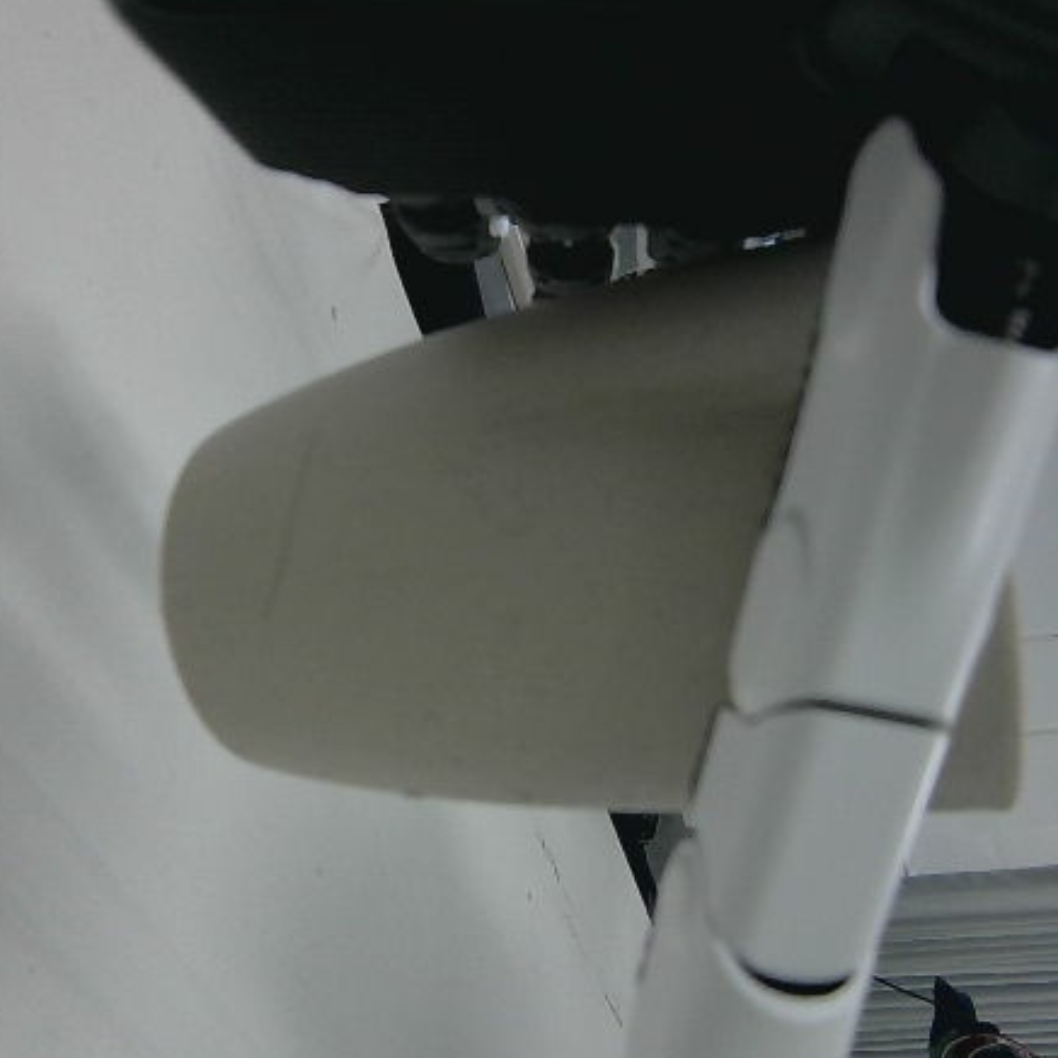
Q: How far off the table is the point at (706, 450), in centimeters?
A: 19.8 cm
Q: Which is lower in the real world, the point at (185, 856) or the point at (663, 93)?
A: The point at (185, 856)
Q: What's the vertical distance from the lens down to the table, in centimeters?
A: 21.0 cm
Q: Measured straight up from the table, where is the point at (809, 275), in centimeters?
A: 21.0 cm
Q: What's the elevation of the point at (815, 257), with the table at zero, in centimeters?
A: 21.1 cm
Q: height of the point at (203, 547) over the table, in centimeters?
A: 13.3 cm
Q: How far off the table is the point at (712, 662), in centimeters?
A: 19.6 cm
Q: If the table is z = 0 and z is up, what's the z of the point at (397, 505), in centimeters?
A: 16.3 cm
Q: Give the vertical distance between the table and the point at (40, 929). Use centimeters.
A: 0.0 cm
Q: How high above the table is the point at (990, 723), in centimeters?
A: 22.2 cm
